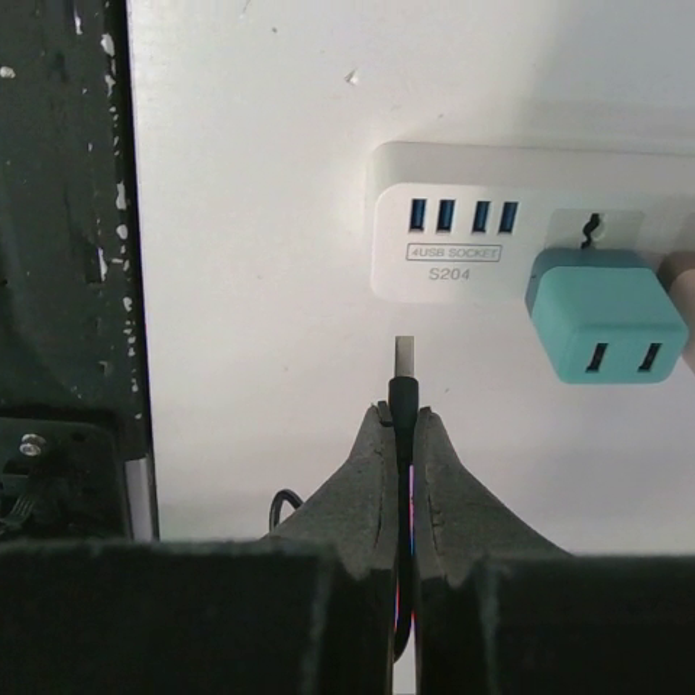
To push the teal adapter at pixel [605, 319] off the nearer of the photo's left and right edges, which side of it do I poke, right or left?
Left
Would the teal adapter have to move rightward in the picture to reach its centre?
No
